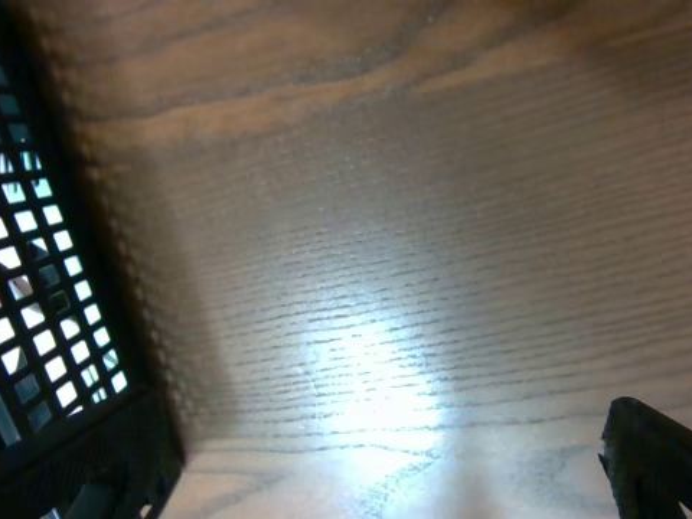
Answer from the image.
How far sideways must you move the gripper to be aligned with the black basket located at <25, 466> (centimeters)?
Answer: Should be 5cm to the left.
